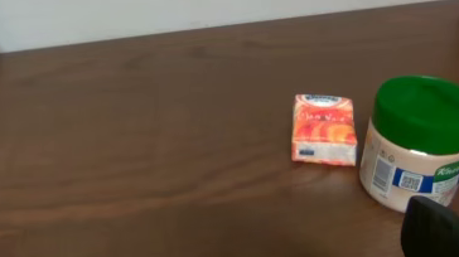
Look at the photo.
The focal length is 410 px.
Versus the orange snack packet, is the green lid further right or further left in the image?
right
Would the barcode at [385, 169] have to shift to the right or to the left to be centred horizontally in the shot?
left
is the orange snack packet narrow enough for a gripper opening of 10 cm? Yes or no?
Yes.
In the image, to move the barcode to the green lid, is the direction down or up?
up
